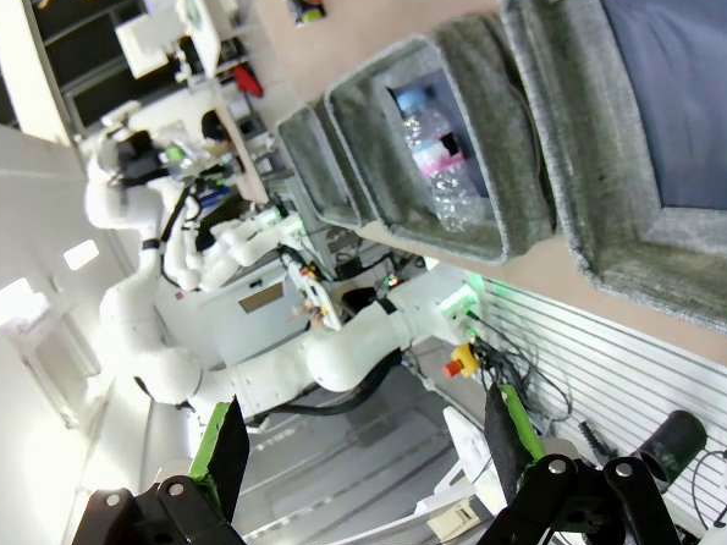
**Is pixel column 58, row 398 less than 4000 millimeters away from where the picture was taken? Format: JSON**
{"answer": true}

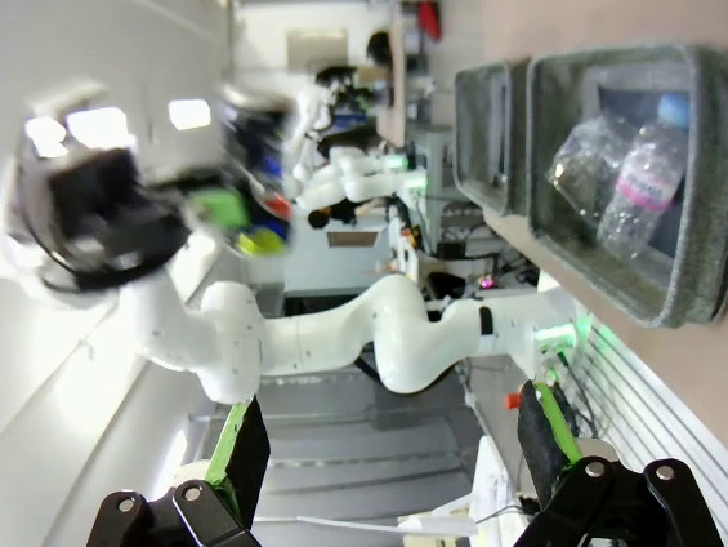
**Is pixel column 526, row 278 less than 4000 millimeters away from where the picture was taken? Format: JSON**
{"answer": true}

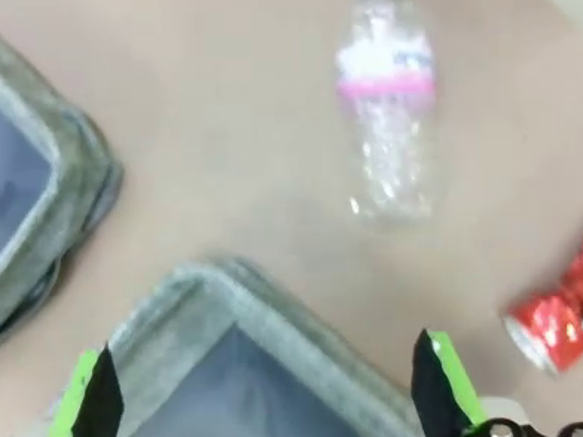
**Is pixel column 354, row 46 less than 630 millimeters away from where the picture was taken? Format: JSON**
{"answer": true}

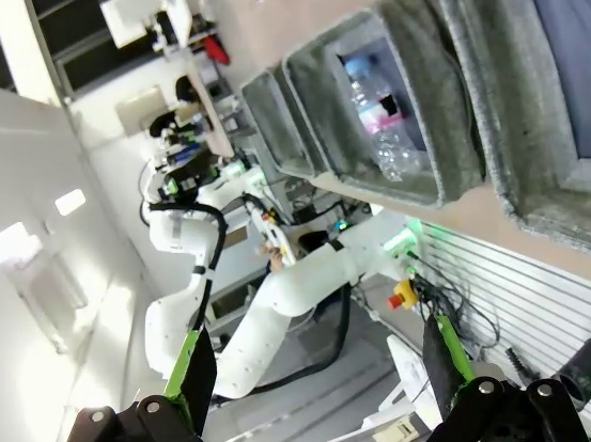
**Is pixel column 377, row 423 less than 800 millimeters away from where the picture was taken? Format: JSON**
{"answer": false}

